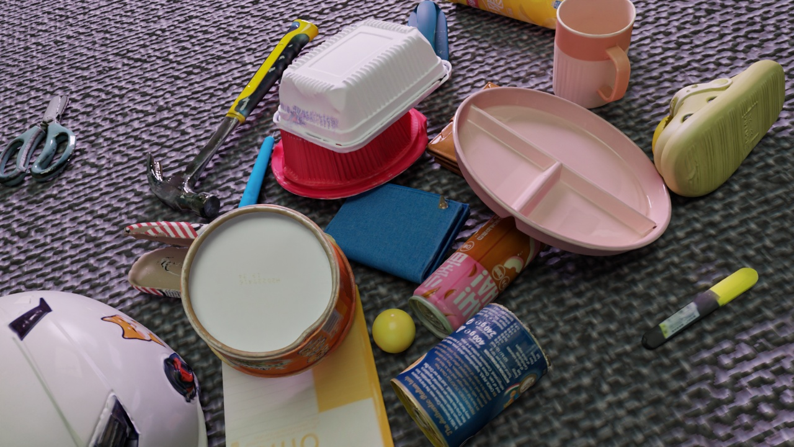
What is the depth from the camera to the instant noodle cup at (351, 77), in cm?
60.3
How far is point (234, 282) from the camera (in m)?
0.43
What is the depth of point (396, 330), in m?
0.50
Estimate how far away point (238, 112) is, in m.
0.72
